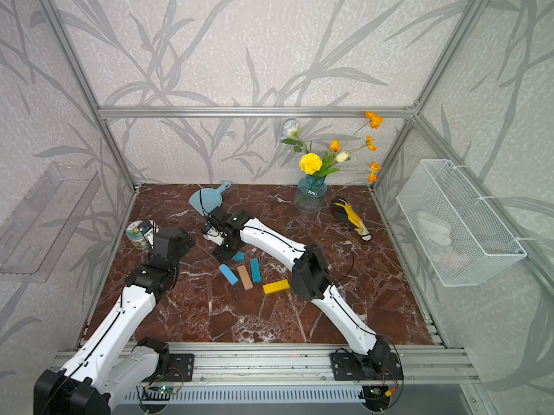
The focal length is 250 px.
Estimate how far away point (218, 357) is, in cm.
78.1
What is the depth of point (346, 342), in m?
0.684
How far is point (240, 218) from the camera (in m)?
0.720
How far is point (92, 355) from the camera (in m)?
0.421
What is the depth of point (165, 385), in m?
0.726
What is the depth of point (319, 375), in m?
0.740
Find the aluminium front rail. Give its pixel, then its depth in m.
(262, 364), 0.767 m
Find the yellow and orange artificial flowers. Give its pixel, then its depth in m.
(317, 158), 0.892 m
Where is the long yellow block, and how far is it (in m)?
(269, 287), 0.911 m
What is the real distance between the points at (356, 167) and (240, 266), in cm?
73.2
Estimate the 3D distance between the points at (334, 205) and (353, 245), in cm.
19.9
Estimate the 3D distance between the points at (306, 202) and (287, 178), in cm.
21.8
